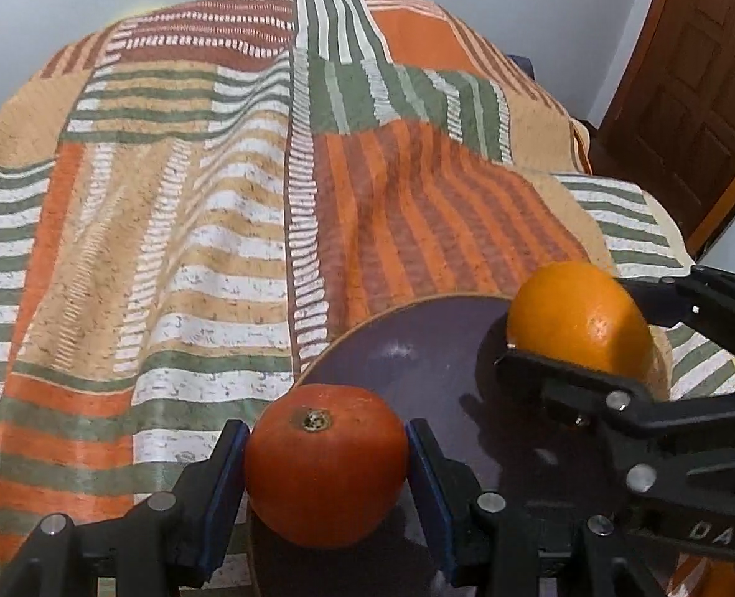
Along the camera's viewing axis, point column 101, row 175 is 0.208m out.
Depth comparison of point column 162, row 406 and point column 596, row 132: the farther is point column 596, row 132.
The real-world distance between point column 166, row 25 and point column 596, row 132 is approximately 2.149m.
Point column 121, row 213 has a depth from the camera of 0.183m.
